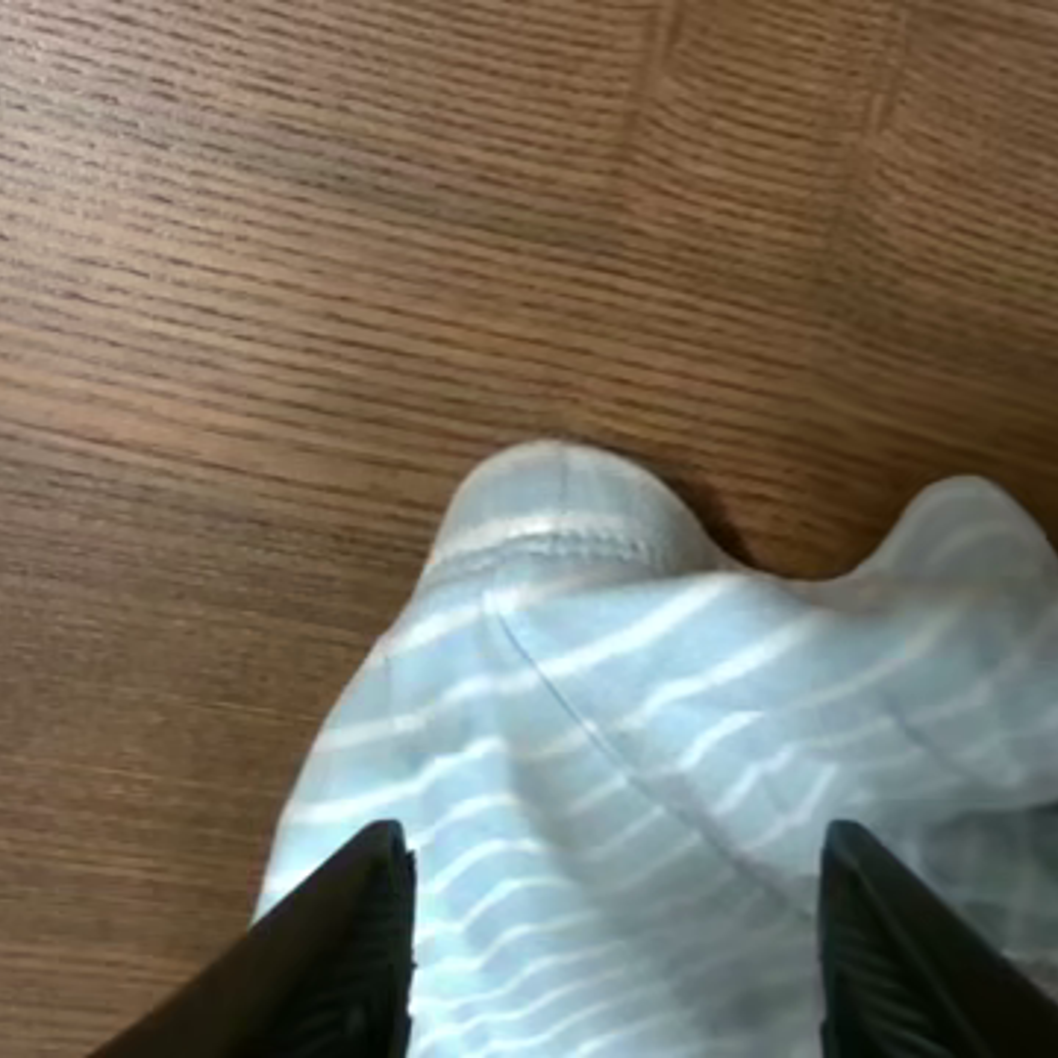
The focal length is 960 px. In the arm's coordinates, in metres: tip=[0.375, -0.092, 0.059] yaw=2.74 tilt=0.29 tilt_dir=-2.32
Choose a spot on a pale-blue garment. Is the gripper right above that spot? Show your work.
Pale-blue garment: pixel (627, 706)
Going straight down, the gripper lands at: (584, 676)
Error right in the image ≈ 0.008 m
Error up in the image ≈ -0.005 m
Image right, in the arm's axes = (cos(yaw), sin(yaw)) = (cos(2.74), sin(2.74)) = (-0.920, 0.391)
Image up, in the arm's axes = (-sin(yaw), cos(yaw)) = (-0.391, -0.920)
Move = error right × image right + error up × image up = 0.008 × (-0.920, 0.391) + (-0.005) × (-0.391, -0.920) = (-0.005, 0.008) m
Target = tip + move = (0.375, -0.092) + (-0.005, 0.008) = (0.370, -0.084) m
Distance to move = √((-0.005)² + 0.008²) = 0.009 m
Lined up (within 0.02 m)? 0.009 < 0.02, so yes
